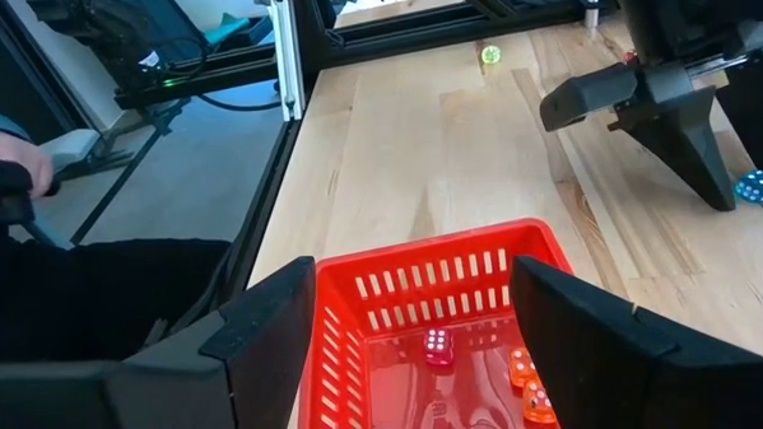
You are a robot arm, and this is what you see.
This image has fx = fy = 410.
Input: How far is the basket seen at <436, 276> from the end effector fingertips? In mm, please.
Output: I estimate 101 mm.
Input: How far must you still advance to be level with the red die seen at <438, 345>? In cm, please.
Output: About 7 cm.
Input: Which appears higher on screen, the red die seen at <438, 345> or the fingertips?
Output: In the 2D image, the fingertips appear higher than the red die seen at <438, 345>.
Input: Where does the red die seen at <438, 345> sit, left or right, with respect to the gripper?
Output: It's right for the red die seen at <438, 345>.
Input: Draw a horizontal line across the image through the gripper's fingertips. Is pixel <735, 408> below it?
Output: Yes.
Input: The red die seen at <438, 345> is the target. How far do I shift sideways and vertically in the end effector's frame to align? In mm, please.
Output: Move 18 mm to the right and 83 mm down.
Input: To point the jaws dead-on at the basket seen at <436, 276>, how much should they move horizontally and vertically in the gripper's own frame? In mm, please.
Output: The sideways and vertical offset from the gripper's axis to the basket seen at <436, 276> is 17 mm to the right and 53 mm down.
